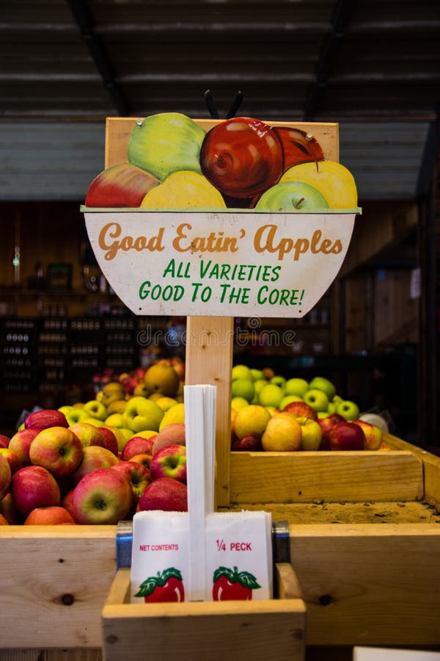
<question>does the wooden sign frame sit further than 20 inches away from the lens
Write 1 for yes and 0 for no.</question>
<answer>1</answer>
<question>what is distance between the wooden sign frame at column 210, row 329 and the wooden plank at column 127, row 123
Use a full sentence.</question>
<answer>Taking depth into account, the wooden sign frame at column 210, row 329 and the wooden plank at column 127, row 123 are 11.1 inches apart.</answer>
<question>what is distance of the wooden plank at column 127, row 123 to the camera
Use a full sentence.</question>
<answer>The camera sees the wooden plank at column 127, row 123 at a depth of 45.2 inches.</answer>
